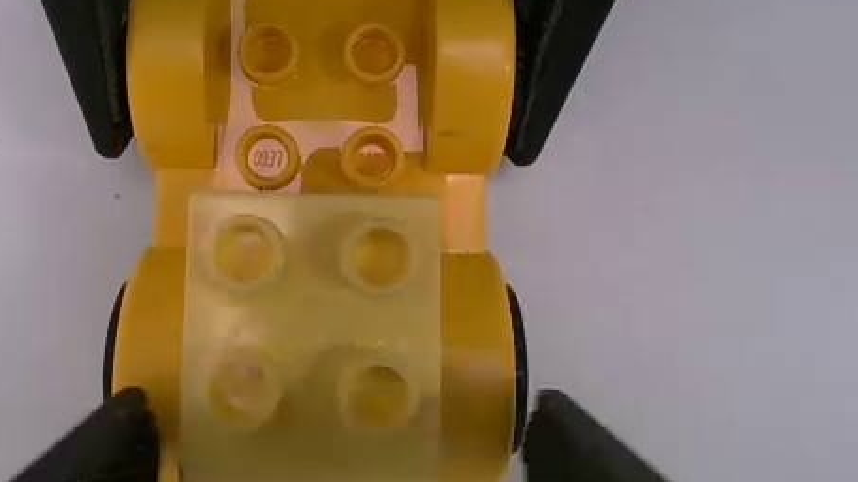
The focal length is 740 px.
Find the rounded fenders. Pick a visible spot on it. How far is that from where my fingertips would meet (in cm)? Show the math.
Where the fingertips would meet: at (338, 430), depth ≈ 9.5 cm
Rounded fenders: at (177, 63), depth ≈ 10.1 cm
Forward = object depth − fingertip depth = 10.1 − 9.5 = 0.6 cm
Right of the fingertips ≈ -2.2 cm
Down from the fingertips ≈ -4.8 cm
Distance = √(forward² + right² + down²) = √(0.6² + (-2.2)² + (-4.8)²) = 5.3 cm
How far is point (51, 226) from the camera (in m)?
0.135
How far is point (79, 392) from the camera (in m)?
0.132
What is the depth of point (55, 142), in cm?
13.6
